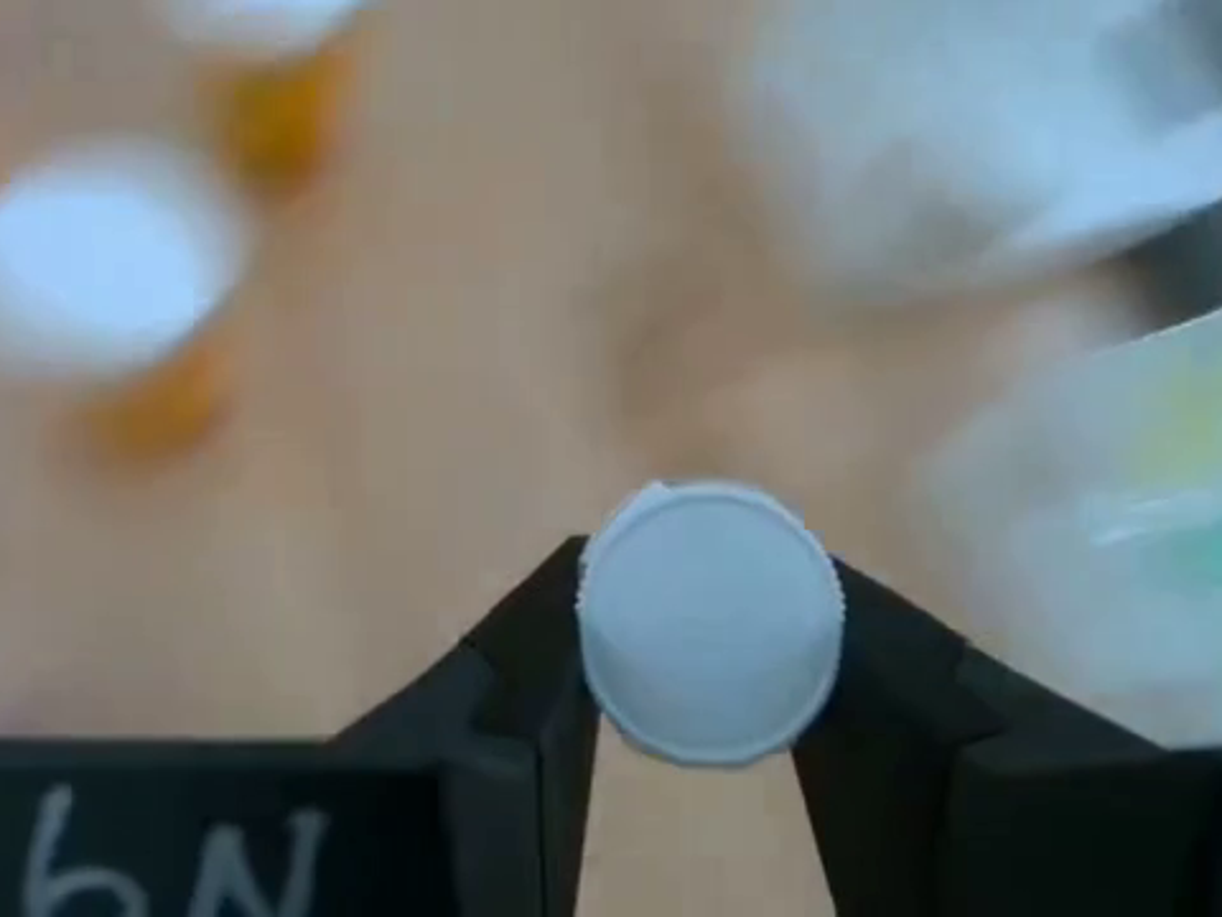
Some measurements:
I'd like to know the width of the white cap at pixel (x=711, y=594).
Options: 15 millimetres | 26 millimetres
26 millimetres
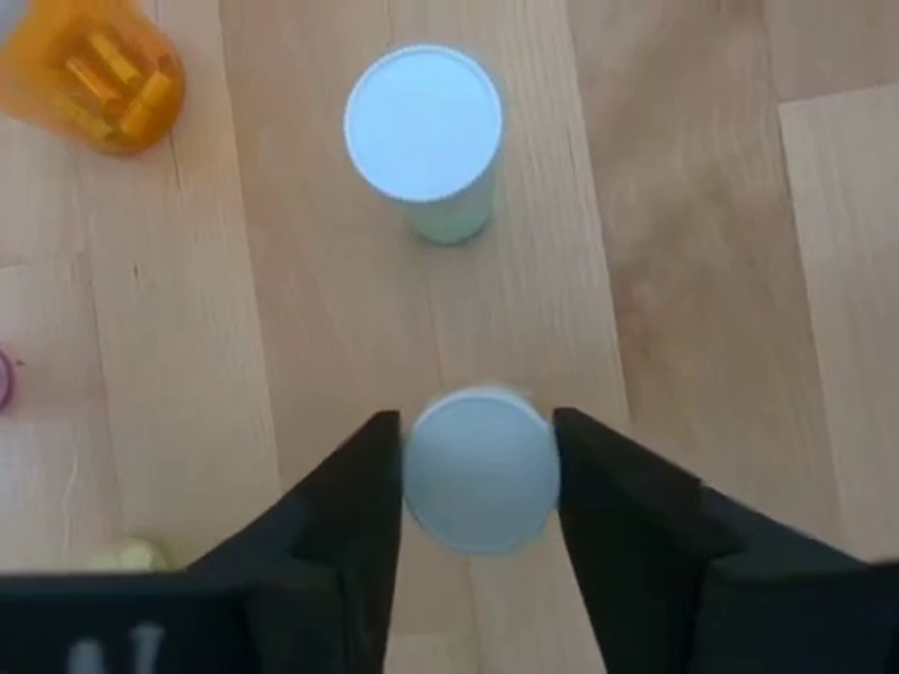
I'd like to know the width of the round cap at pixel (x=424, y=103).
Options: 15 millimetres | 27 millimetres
27 millimetres
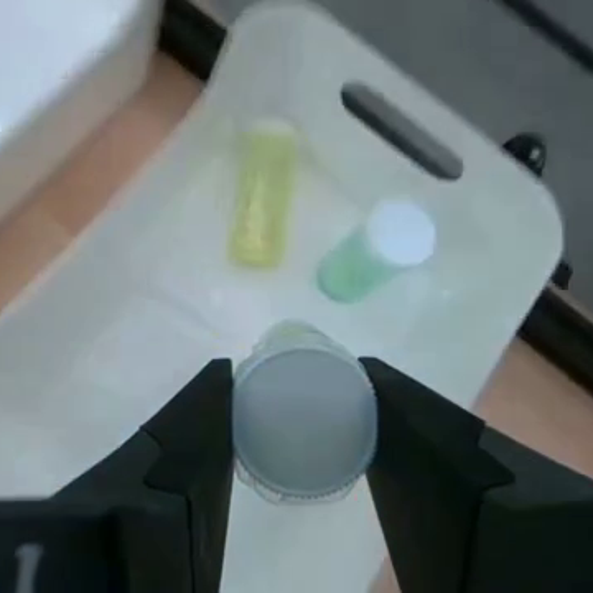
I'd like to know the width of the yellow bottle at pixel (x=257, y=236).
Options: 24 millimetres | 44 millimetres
24 millimetres
